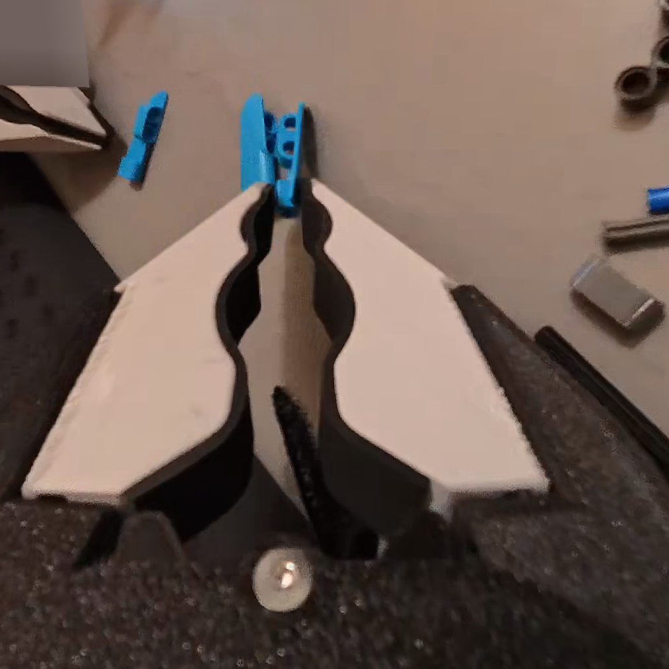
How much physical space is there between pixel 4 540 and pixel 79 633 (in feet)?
0.055

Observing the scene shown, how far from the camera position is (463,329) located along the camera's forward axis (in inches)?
3.52

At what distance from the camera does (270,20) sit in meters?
0.165

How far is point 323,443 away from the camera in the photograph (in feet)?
0.263

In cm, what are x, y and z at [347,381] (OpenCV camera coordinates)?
(0.2, 0.6, 8.0)

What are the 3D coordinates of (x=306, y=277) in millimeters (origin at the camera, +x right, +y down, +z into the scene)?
(-9, -19, 162)

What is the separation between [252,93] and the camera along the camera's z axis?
0.172 metres

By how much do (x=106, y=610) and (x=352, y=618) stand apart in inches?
0.90

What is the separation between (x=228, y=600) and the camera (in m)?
0.055

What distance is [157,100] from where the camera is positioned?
19.8 cm

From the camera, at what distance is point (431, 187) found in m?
0.138

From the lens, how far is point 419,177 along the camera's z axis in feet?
0.457

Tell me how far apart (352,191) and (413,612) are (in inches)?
4.64

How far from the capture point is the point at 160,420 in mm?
73

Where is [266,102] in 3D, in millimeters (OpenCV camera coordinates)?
(-23, -80, 168)

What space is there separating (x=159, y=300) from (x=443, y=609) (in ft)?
0.202
